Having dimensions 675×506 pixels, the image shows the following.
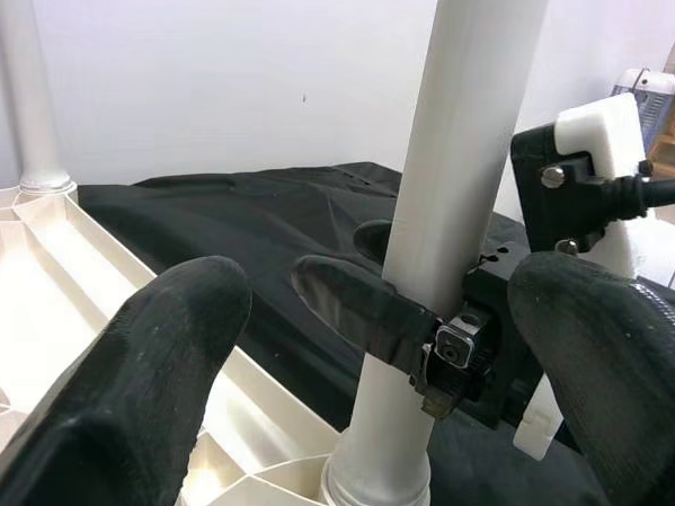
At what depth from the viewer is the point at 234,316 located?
0.09m

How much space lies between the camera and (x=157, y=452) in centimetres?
6.2

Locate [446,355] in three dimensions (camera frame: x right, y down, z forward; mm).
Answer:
(36, 34, 150)

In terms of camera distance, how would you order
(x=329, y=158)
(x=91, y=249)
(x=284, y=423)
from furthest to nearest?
1. (x=329, y=158)
2. (x=91, y=249)
3. (x=284, y=423)

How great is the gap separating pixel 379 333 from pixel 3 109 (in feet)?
1.49

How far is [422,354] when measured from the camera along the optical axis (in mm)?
154

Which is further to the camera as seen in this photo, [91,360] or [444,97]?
[444,97]

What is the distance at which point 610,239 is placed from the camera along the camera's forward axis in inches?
5.33

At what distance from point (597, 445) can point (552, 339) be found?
1.9 cm

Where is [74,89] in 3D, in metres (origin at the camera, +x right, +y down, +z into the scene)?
(-0.272, -0.170, 0.471)

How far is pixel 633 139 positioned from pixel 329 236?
0.43 m

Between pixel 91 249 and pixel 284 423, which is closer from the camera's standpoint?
pixel 284 423

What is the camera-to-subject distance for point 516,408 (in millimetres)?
158

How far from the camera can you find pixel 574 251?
14.2cm

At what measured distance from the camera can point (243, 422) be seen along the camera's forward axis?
0.27 metres

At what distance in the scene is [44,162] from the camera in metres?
0.46

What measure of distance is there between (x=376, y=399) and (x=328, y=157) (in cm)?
64.6

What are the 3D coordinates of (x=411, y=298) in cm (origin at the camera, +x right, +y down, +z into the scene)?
(2.8, 1.7, 16.9)

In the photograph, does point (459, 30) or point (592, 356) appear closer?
point (592, 356)

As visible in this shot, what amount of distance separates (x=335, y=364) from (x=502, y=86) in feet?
0.84

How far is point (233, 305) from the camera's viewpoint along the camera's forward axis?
0.09 m

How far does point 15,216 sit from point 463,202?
46.1 centimetres

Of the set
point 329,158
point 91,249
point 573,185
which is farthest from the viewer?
point 329,158
